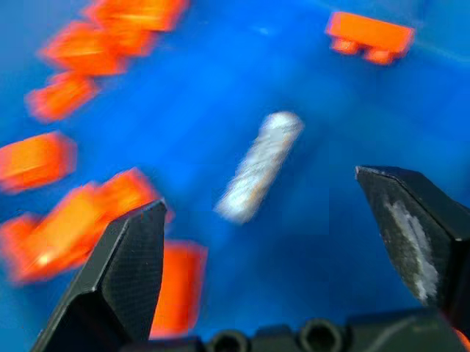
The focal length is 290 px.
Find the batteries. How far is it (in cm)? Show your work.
Location: (258, 167)
Edges: (229, 221), (291, 112)
Span in the image = sqrt((291 - 229)^2 + (221 - 112)^2) = 125 px
True span: about 6.9 cm
Depth = focal length * true span / span in the image = 290 * 6.9 / 125 = 16.0 cm
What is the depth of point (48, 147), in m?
0.171
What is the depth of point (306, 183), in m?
0.143
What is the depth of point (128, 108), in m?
0.186
